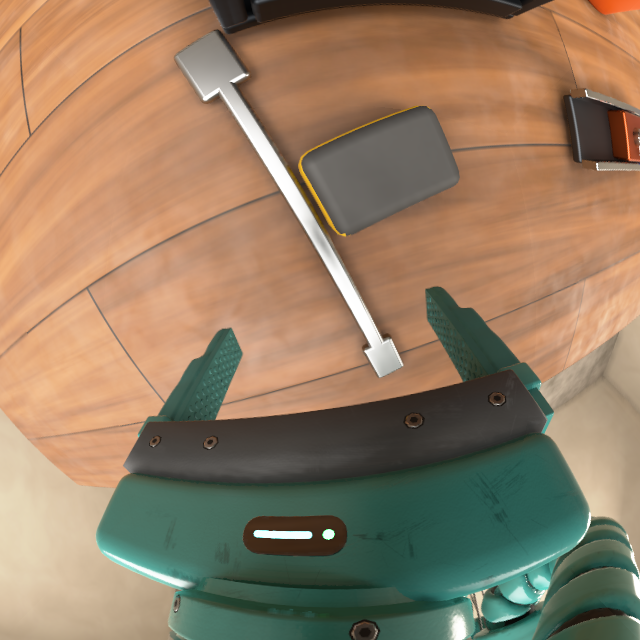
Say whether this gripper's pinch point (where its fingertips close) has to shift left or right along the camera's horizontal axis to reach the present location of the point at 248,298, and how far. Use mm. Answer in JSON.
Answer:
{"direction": "left", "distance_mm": 52}

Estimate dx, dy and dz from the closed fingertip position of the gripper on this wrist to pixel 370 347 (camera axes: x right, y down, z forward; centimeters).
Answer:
(3.2, 1.8, 4.4)

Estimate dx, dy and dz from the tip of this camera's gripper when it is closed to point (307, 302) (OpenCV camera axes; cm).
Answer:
(-1.3, -1.4, 2.9)

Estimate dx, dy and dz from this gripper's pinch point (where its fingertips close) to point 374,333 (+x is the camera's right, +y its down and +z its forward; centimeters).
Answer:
(3.3, 0.8, 3.7)

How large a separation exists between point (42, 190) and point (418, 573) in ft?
0.90

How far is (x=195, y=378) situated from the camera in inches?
4.51

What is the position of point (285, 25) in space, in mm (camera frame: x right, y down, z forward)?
(-20, -170, 92)

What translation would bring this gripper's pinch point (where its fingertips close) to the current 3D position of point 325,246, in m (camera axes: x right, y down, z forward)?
(-0.001, -0.045, 0.004)

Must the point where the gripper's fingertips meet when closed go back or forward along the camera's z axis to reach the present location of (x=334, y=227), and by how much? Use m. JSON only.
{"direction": "back", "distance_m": 0.019}

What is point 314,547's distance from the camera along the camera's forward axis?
0.04 metres

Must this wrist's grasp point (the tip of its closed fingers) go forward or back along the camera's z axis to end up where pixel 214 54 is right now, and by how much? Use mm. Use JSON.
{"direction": "back", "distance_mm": 61}

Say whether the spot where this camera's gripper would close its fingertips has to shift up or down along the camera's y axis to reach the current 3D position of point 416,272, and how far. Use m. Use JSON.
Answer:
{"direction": "up", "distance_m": 0.034}

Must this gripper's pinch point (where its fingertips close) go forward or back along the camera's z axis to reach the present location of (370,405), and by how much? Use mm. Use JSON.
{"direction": "back", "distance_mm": 90}

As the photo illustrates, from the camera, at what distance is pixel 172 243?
0.15 metres

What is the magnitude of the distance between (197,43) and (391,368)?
0.26 meters

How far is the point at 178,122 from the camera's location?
116 mm

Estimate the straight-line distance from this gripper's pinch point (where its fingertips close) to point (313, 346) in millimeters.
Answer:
51

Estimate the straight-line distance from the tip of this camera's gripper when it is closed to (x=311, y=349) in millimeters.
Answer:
53

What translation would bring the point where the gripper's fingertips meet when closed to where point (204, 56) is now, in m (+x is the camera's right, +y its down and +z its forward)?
(-0.068, -0.147, -0.061)
